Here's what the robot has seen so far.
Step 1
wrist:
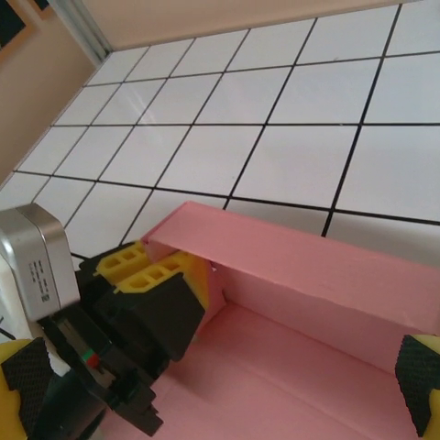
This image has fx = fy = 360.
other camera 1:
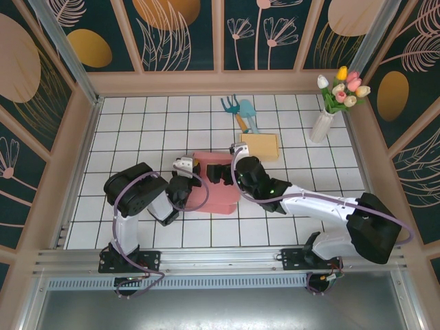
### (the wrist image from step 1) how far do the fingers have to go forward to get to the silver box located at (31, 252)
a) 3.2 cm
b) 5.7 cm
b

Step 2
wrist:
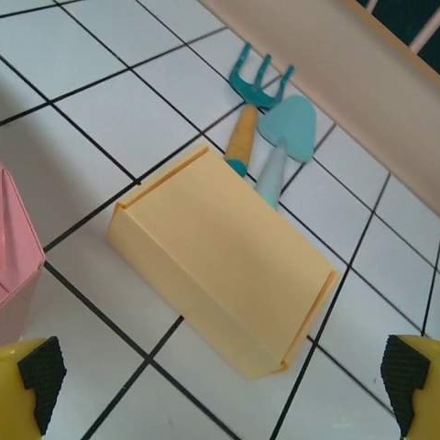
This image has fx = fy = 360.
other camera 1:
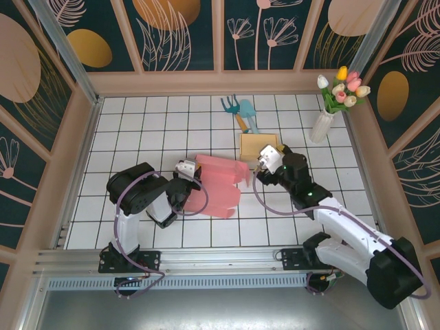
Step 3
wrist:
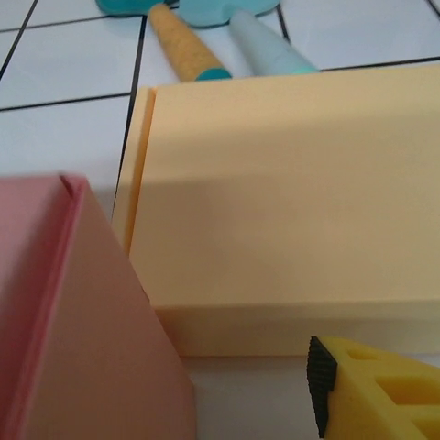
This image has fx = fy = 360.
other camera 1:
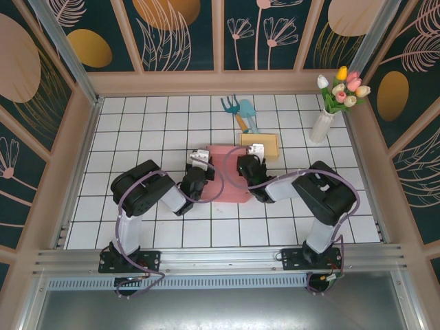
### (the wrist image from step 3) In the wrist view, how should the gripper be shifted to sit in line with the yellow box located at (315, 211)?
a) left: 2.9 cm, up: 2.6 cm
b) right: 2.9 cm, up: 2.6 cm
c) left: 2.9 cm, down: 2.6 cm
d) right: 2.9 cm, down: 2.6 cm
b

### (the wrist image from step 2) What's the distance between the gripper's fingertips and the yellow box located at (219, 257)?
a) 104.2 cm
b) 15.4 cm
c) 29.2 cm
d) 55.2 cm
b

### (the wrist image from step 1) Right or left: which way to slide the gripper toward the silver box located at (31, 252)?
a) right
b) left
b

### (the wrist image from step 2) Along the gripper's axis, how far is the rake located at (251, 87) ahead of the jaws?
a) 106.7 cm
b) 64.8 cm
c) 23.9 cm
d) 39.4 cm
d

